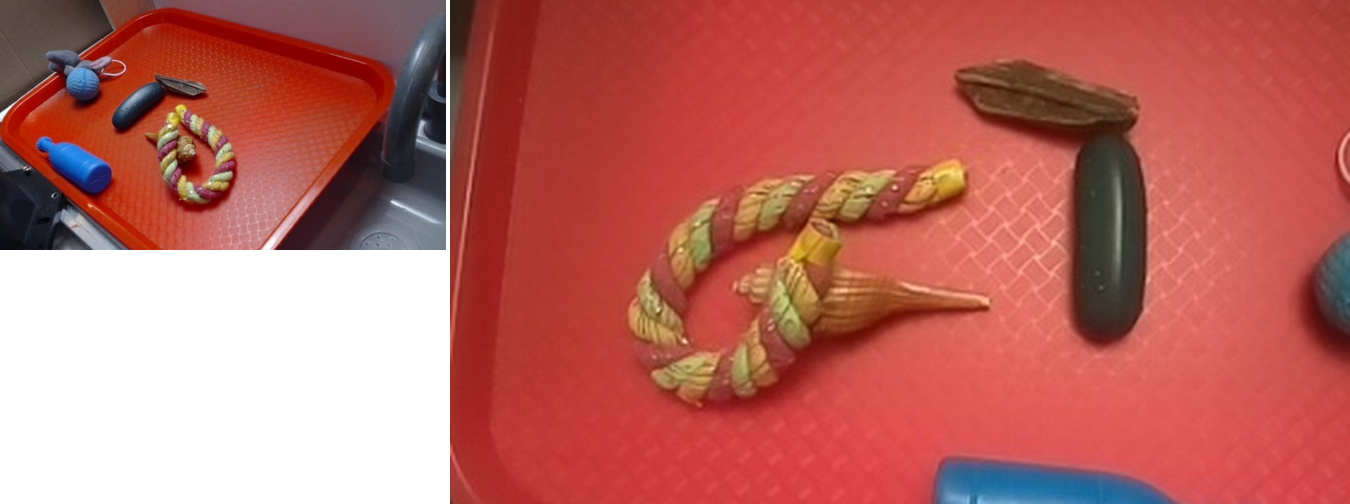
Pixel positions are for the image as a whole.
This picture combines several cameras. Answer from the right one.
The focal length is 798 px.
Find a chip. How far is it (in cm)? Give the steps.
Location: (1048, 97)
Opposite edges: (955, 76), (1135, 119)
Apparent span = √((1135 − 955)² + (119 − 76)²) = 185 px
Real span ≈ 6.8 cm
Distance from the camera = focal length × real span ÷ apparent span = 798 × 6.8 ÷ 185 = 29.3 cm
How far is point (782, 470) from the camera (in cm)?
29.1
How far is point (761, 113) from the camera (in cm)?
30.3
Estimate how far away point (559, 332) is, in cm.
29.8
